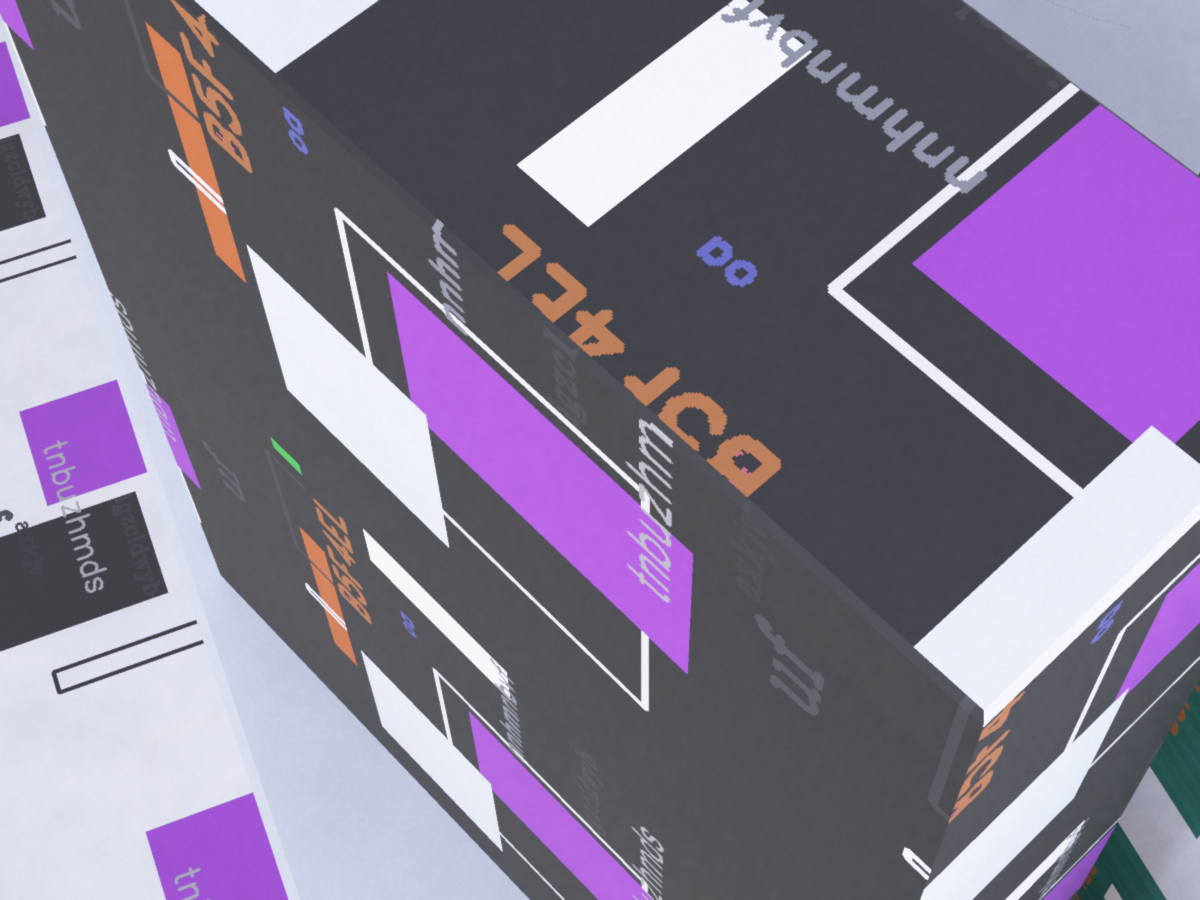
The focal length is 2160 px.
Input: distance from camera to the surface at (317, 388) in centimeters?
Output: ~27.2 centimetres.
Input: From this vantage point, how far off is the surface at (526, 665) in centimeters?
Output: ~28.0 centimetres.
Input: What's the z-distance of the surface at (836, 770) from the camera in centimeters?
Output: ~21.2 centimetres.
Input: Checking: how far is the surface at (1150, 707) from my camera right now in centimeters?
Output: ~25.0 centimetres.
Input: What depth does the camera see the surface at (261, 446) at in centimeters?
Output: ~31.7 centimetres.
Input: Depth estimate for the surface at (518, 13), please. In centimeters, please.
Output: ~21.4 centimetres.
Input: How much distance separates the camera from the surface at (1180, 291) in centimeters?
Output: ~19.7 centimetres.
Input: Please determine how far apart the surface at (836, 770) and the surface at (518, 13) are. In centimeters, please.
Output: ~8.1 centimetres.
